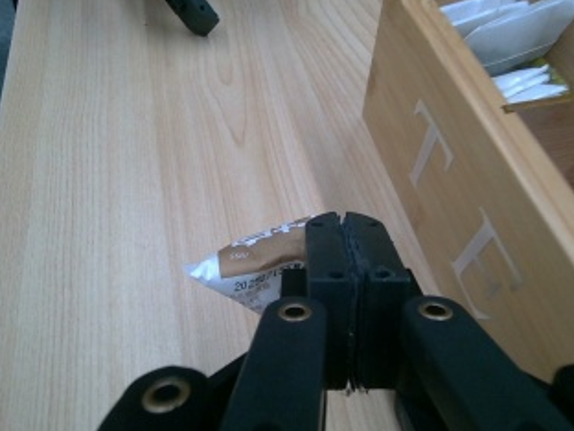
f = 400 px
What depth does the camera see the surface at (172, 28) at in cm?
26.8
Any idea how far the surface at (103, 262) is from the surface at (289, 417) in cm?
15.3
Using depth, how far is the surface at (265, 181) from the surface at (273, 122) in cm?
4.0
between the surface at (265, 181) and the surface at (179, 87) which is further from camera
surface at (179, 87)
